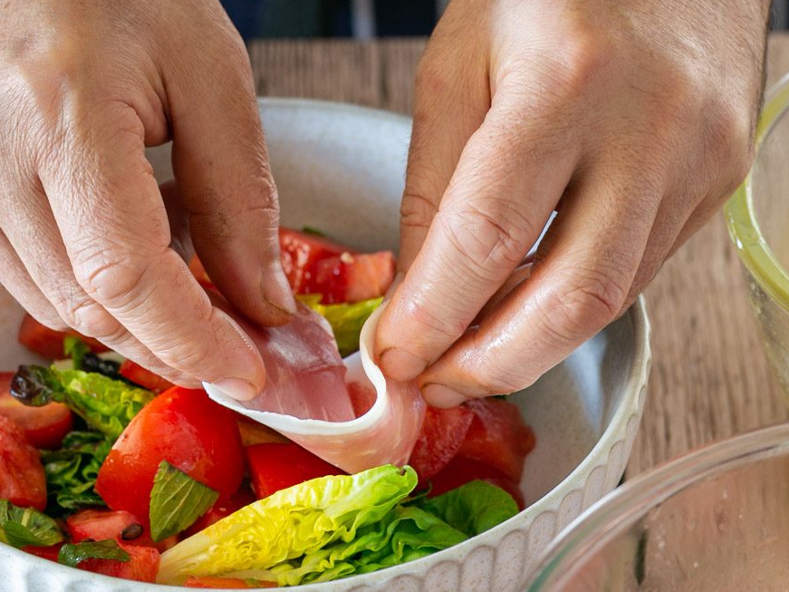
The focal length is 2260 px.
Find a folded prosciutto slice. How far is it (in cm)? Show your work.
Pixel: (331, 394)
Endpoints: (231, 315), (413, 446)
Span in pixels = √((413 − 231)² + (446 − 315)²) = 224 px
True span ≈ 6.5 cm
Depth = focal length × true span ÷ span in pixels = 2260 × 6.5 ÷ 224 = 65.6 cm
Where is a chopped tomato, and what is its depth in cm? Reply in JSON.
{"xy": [1, 404], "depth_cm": 70.6}
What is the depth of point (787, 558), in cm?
61.1
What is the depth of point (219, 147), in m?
0.64
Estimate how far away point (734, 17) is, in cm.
64.7
